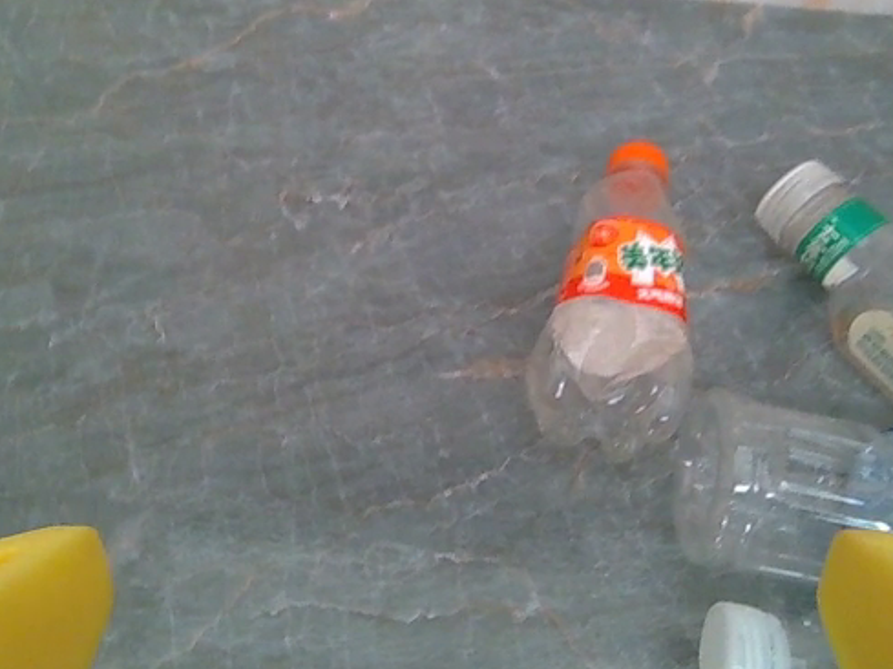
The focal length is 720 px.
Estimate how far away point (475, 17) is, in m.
0.474
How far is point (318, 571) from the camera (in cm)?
26.9
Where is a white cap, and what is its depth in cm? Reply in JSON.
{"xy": [745, 660], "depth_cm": 21.8}
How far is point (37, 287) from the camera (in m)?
0.336
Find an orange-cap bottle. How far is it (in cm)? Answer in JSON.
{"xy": [607, 377], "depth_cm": 26.3}
